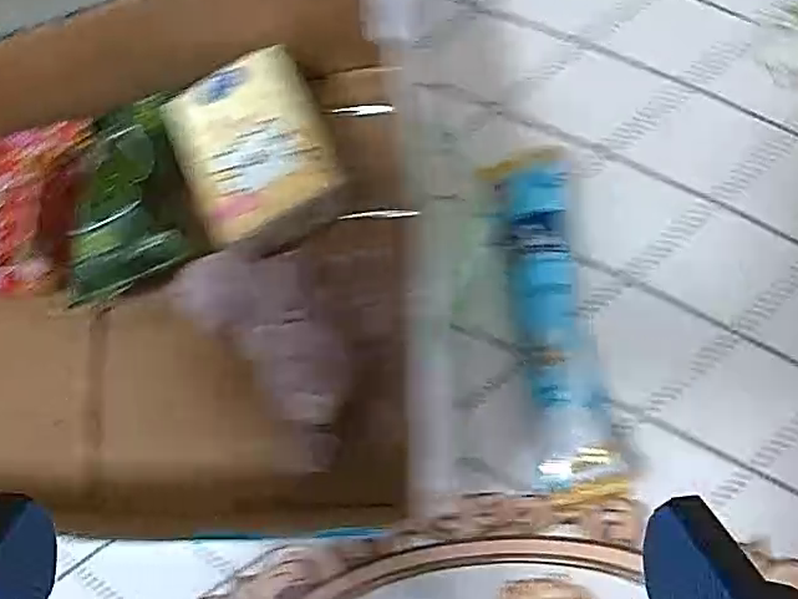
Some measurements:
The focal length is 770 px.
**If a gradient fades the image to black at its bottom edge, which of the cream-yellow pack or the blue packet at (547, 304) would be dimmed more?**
The blue packet

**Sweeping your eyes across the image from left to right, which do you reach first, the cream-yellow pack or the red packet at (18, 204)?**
The red packet

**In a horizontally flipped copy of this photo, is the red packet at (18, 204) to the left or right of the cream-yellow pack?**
Right

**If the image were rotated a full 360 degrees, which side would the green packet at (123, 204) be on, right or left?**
Left

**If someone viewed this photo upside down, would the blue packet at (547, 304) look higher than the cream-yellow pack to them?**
Yes

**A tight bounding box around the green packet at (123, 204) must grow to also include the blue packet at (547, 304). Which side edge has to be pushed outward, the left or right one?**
Right

